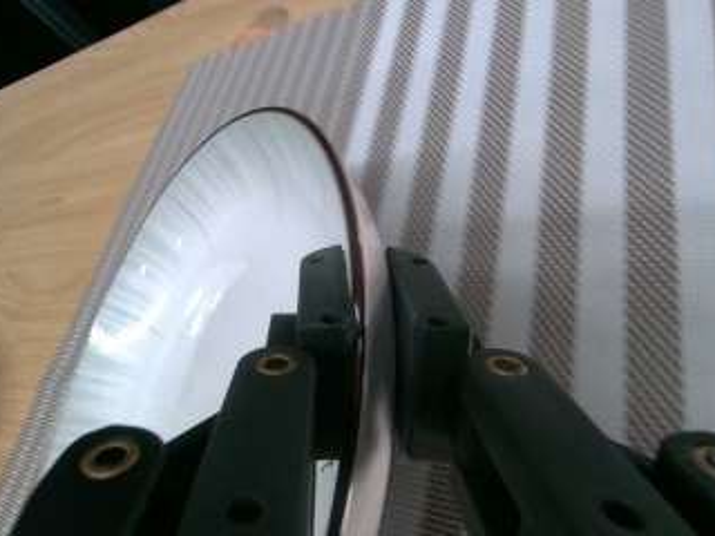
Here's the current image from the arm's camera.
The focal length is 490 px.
[INFO] extra camera distance the point at (608, 72) compared to the point at (606, 251) (cm): 2.6
[INFO] farther from camera (the point at (63, 155) vs the point at (499, 27)): point at (63, 155)
[INFO] the point at (477, 148) depth from viewpoint (cm): 17.8
[INFO] farther item, the point at (237, 244) vs the point at (642, 81): point at (237, 244)
[INFO] point-to-point distance the point at (477, 148)–the point at (608, 72) (cm): 4.7
